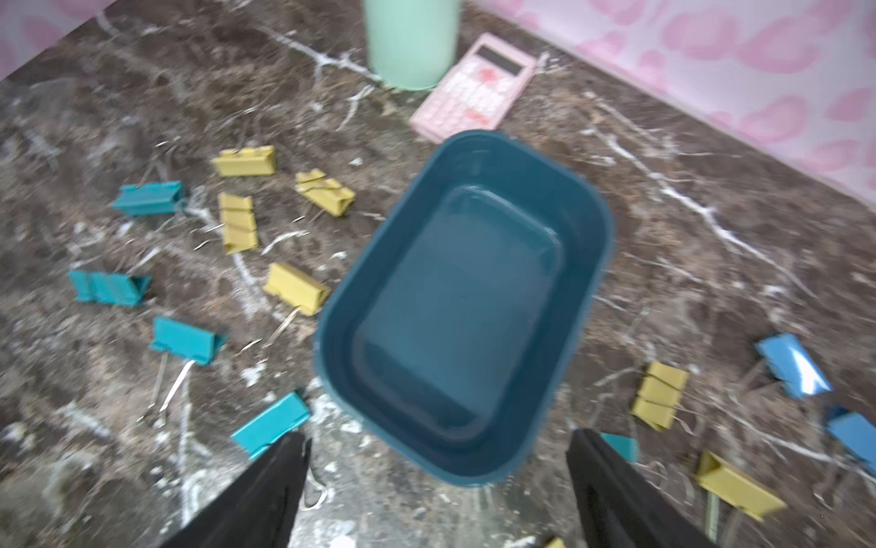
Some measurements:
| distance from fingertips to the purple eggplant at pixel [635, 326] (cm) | not in view |
| storage box in view | Y |
